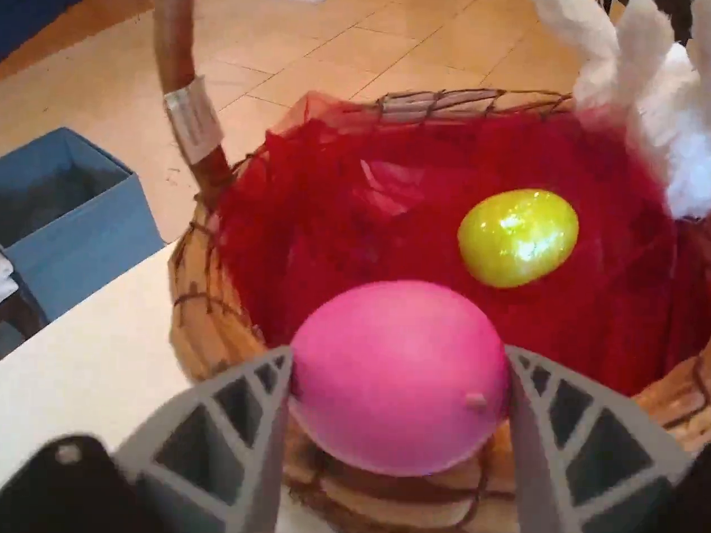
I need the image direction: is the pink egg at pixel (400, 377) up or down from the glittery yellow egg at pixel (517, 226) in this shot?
down
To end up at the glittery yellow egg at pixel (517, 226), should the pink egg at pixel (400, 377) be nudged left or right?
right
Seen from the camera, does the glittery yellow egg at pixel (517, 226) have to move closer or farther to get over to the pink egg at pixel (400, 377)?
closer
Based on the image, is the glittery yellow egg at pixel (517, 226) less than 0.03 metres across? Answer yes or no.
No.
